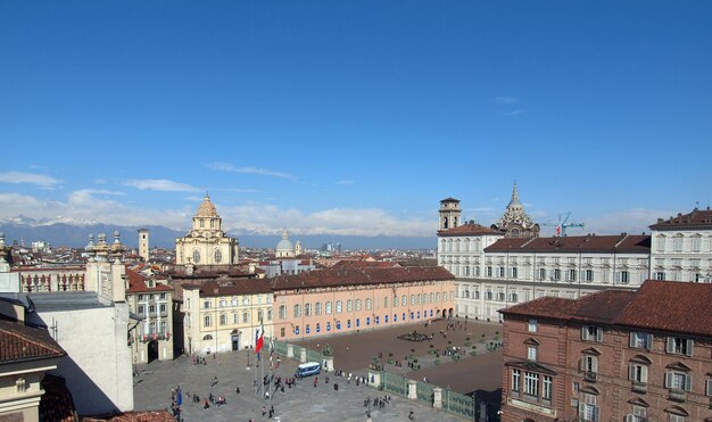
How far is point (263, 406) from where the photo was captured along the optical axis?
1547 inches

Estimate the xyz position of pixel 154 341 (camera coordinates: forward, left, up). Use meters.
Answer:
(54.81, 20.71, -13.42)

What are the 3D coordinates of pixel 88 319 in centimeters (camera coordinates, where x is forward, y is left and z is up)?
(1323, 664, -268)

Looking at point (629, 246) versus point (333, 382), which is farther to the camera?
point (629, 246)

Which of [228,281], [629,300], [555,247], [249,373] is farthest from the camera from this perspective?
[555,247]

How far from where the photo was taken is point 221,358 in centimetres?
5525

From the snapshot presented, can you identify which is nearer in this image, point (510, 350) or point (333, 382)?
point (510, 350)

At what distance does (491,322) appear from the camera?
79.9m

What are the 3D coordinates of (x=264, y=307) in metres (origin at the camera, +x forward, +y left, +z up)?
(62.31, 10.68, -11.28)

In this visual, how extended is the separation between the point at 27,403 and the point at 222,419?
101 ft

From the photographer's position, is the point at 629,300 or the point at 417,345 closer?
the point at 629,300

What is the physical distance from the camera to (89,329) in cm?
1323

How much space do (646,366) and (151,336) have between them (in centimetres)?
4427

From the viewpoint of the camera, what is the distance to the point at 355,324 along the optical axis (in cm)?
7225

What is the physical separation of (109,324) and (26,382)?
517cm

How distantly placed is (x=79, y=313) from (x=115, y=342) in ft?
3.96

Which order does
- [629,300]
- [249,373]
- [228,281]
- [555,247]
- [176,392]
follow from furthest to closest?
[555,247] > [228,281] > [249,373] > [176,392] > [629,300]

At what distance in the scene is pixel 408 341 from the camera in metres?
65.2

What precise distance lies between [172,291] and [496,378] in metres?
33.2

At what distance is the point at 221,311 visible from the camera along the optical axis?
190ft

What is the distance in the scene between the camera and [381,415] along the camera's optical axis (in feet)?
122

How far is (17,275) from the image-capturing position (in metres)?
14.9

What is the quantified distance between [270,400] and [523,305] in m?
20.4
